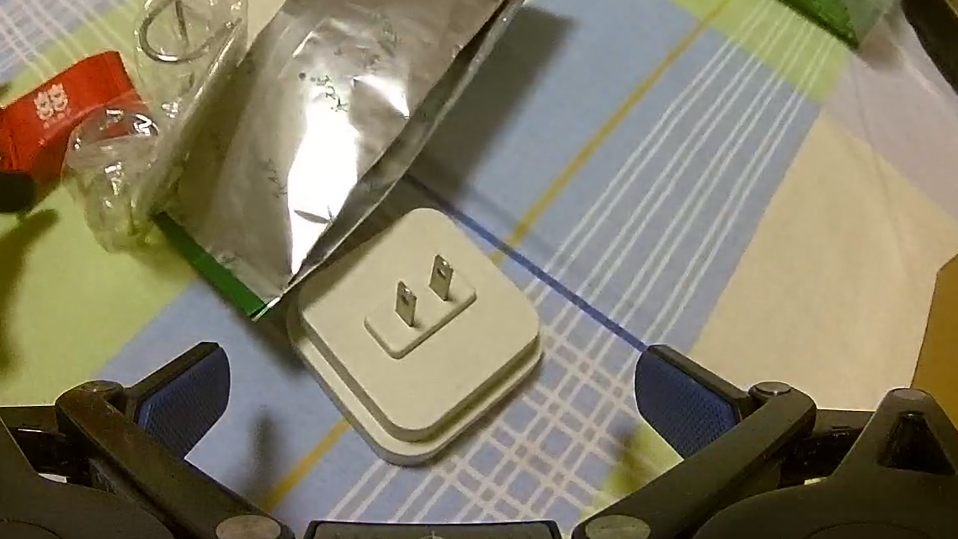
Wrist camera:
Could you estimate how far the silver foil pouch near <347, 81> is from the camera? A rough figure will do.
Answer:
Looks like 18 cm.
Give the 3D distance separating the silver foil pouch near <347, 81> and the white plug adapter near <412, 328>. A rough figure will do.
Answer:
I get 7 cm.
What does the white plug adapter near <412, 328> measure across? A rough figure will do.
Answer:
Something like 6 cm.
